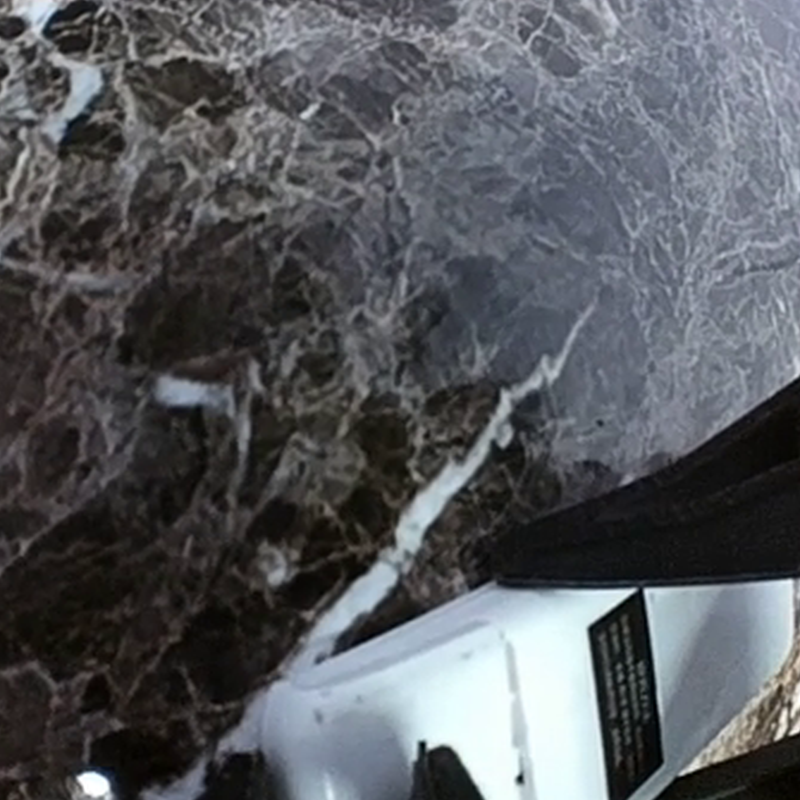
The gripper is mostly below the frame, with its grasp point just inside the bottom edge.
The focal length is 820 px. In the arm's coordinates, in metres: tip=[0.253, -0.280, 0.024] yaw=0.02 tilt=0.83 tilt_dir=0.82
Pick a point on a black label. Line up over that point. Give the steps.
Black label: pixel (622, 634)
Where the gripper would land: (343, 783)
Gap right in the image ≈ 0.053 m
Gap up in the image ≈ 0.011 m
Image right, in the arm's axes = (cos(yaw), sin(yaw)) = (cos(0.02), sin(0.02)) = (1.000, 0.020)
Image up, in the arm's axes = (-sin(yaw), cos(yaw)) = (-0.020, 1.000)
Move = gap right * image right + gap up * image up = 0.053 * (1.000, 0.020) + 0.011 * (-0.020, 1.000) = (0.053, 0.012) m
Goal = tip + move = (0.253, -0.280) + (0.053, 0.012) = (0.306, -0.268) m
Distance to move = sqrt(0.053^2 + 0.012^2) = 0.054 m
Lined up before moving (within 0.02 m)? 0.054 >= 0.02, so no
